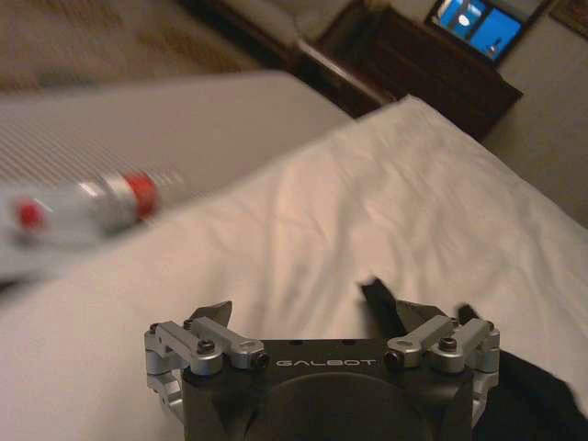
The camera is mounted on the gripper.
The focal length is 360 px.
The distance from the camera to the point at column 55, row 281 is 0.206m.
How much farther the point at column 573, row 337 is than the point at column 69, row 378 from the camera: 0.337m.
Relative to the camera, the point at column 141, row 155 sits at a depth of 0.625m.
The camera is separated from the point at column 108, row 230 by 0.456m.
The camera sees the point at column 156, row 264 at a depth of 0.237m.
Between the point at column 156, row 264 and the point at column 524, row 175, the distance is 3.505m.
